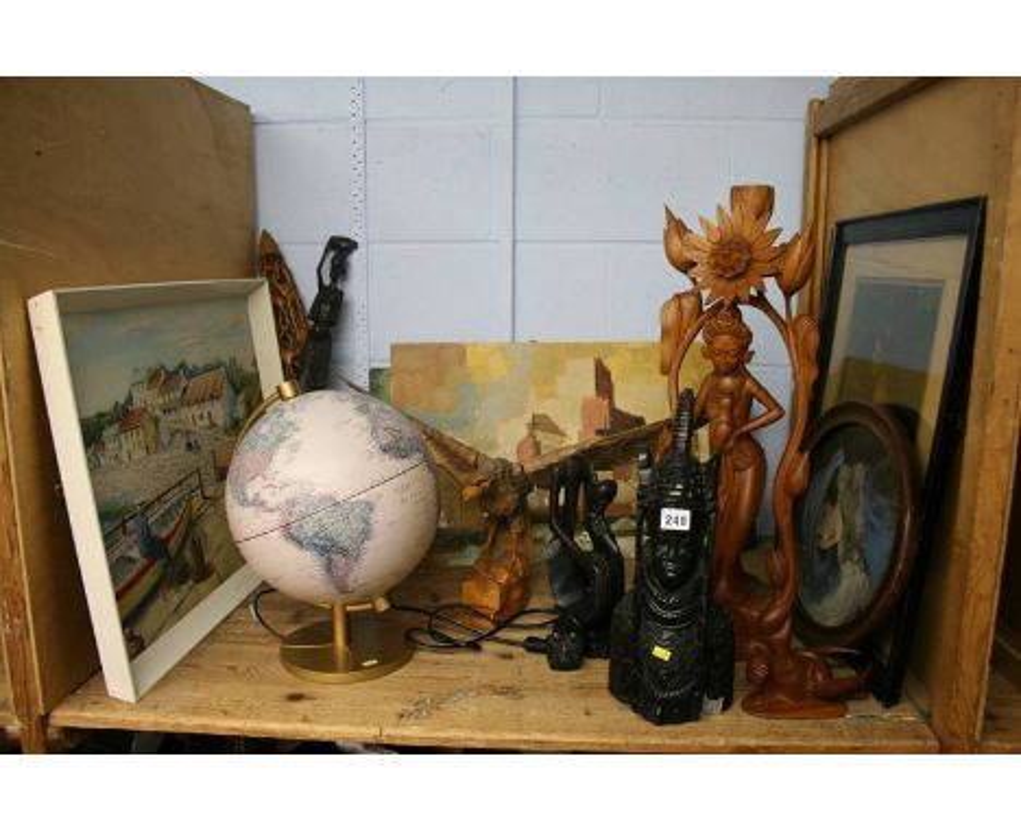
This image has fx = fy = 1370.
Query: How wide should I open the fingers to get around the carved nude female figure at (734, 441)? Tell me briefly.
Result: Around 0.11 m, I'd say.
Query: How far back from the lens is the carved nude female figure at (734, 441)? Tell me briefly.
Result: Estimated at 1.90 m.
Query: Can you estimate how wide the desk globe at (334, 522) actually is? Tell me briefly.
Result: About 0.28 m, judging by the image.
